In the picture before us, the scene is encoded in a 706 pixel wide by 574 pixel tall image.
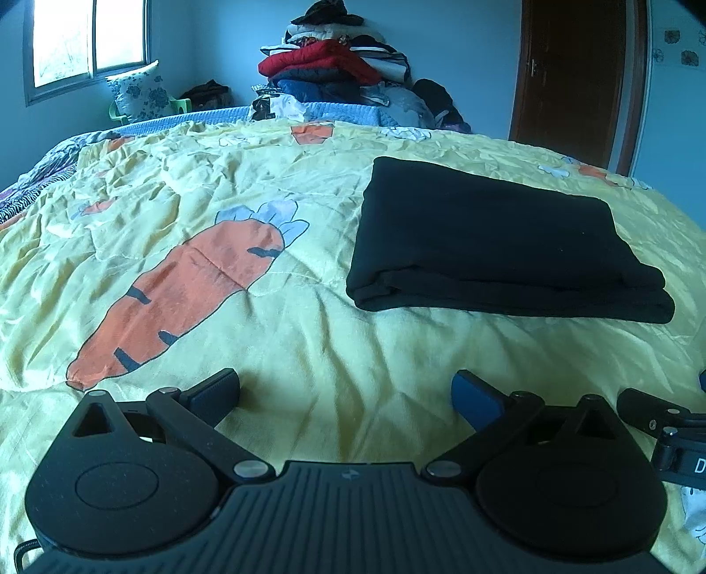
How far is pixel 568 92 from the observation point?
5.480 feet

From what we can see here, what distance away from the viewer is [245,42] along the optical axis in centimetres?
196.5

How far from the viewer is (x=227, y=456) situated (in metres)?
0.06

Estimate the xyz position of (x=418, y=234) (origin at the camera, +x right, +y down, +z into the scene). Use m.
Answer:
(0.043, -0.039, 0.201)

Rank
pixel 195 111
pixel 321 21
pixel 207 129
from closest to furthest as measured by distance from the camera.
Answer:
pixel 207 129 < pixel 321 21 < pixel 195 111

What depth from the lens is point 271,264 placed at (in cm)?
22.0

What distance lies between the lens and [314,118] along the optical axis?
921mm

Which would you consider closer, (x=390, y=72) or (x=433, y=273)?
(x=433, y=273)

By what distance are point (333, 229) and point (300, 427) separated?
0.523 ft

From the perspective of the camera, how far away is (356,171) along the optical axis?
0.38 meters

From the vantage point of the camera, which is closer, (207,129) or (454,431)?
(454,431)

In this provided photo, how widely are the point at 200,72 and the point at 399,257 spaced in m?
3.05

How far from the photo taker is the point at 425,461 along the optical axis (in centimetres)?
11.6

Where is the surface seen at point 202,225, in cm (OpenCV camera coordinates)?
(-13.1, -6.4, 26.8)

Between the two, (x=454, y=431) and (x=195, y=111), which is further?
(x=195, y=111)

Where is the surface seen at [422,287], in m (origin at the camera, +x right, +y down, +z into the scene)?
(0.040, -0.006, 0.177)

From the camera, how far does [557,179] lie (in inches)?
16.55

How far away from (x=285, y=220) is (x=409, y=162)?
151 millimetres

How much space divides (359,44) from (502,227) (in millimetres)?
2024

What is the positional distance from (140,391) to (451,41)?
8.472 feet

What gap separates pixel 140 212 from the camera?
293mm

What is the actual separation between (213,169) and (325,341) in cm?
32.3

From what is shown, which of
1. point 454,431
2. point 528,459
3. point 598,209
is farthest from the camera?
point 598,209
